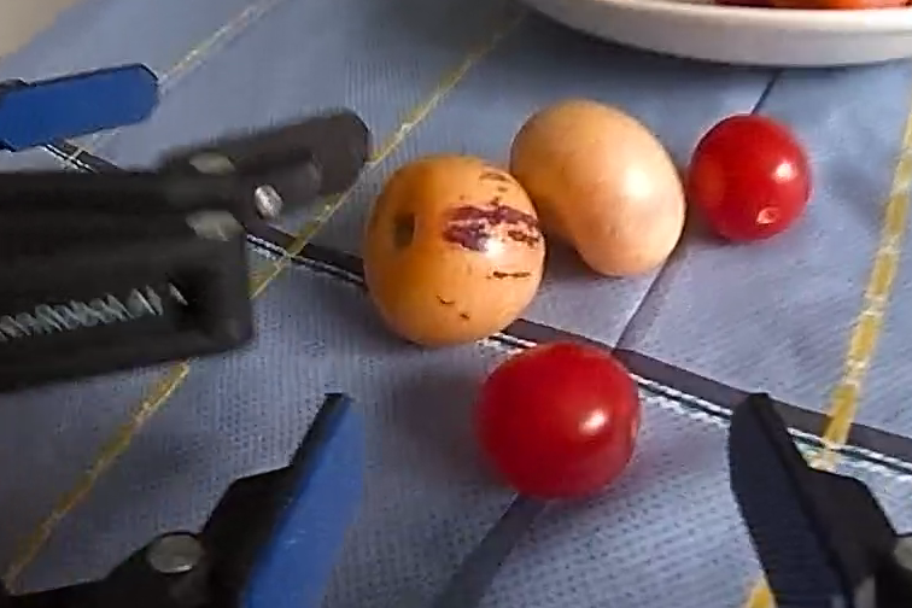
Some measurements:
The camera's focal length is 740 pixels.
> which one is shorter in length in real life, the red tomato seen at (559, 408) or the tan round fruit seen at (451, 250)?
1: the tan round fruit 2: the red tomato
2
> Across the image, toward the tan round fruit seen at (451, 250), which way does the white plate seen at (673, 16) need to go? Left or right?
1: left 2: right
1
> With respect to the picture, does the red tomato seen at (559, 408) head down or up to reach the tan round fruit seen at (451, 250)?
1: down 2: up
2
